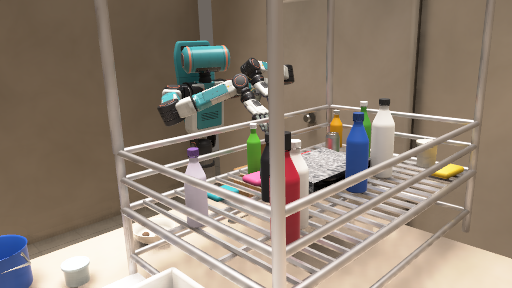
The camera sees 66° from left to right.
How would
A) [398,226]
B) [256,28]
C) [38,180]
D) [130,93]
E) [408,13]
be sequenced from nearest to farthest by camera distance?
1. [398,226]
2. [408,13]
3. [256,28]
4. [38,180]
5. [130,93]

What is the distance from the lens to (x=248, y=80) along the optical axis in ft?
5.458

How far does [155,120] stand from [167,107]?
1.955m

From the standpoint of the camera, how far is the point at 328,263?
0.830m

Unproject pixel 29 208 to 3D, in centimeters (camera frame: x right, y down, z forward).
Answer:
(-166.0, 47.3, 291.2)

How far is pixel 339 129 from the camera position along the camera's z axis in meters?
1.668

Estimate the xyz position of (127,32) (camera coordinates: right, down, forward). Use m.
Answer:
(-1.039, -0.902, 3.214)

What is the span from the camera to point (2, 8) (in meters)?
2.603

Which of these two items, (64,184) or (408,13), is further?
(64,184)

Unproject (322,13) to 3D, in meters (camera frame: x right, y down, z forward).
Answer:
(0.375, -0.736, 2.241)

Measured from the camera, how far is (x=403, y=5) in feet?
6.247

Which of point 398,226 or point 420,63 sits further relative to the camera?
point 420,63

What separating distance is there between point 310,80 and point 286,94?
21.8 centimetres

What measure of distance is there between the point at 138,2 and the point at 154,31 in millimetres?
259

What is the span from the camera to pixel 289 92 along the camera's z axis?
2534 millimetres

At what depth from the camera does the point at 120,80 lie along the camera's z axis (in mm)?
3237

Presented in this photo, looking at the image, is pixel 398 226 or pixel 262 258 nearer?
pixel 398 226

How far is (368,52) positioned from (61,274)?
1.712 meters

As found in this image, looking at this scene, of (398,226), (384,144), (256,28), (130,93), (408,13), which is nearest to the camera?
(398,226)

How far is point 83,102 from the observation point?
10.040 feet

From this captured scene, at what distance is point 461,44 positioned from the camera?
1.827 metres

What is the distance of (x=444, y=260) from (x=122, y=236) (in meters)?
1.120

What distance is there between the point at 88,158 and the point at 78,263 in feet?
6.991
